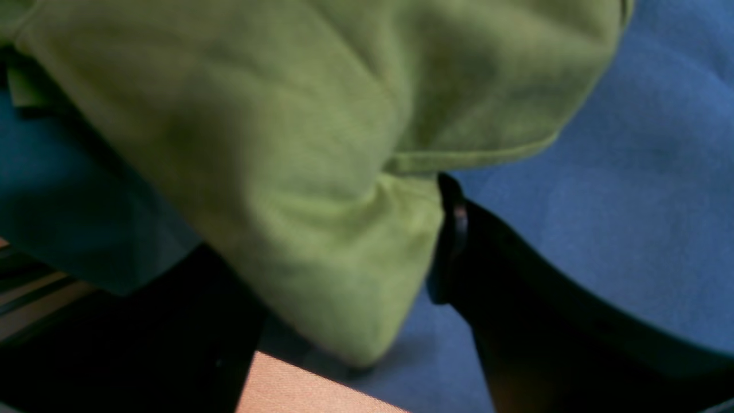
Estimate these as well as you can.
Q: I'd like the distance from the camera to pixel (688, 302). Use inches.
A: Pixel (688, 302) appears at a camera distance of 4.9in.
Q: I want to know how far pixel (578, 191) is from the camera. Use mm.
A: Relative to the camera, pixel (578, 191) sits at a depth of 125mm.
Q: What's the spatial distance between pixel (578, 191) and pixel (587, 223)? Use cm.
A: The vector from pixel (578, 191) to pixel (587, 223) has a length of 1.4cm.
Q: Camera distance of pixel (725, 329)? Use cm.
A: Looking through the camera, pixel (725, 329) is about 12.4cm away.
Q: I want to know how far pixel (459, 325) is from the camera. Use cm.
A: In camera coordinates, pixel (459, 325) has a depth of 13.1cm.
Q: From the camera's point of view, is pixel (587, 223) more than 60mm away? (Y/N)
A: Y.
